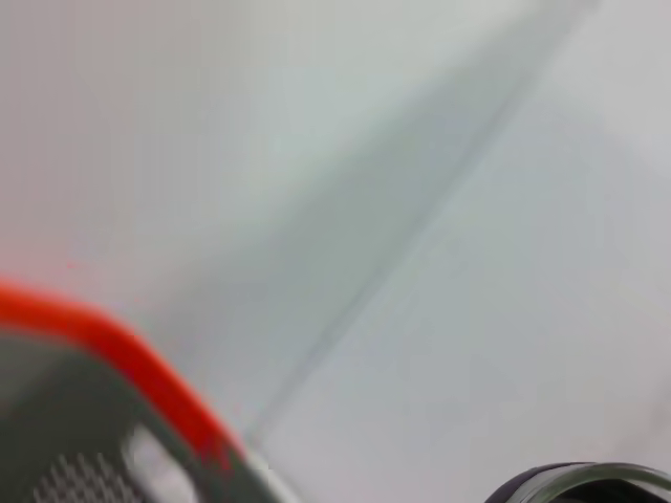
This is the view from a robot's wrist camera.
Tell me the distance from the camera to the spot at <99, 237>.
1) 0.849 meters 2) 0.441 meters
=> 2)
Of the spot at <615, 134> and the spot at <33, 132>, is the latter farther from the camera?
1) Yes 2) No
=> 2)
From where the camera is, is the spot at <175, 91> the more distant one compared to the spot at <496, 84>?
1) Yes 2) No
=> 2)
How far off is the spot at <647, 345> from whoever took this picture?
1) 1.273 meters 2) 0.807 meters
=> 2)
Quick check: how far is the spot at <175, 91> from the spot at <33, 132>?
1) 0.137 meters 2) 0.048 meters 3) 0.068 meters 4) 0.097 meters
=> 4)
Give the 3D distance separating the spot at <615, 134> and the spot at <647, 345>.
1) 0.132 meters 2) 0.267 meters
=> 2)
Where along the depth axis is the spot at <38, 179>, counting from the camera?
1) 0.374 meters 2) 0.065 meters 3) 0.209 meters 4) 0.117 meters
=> 1)
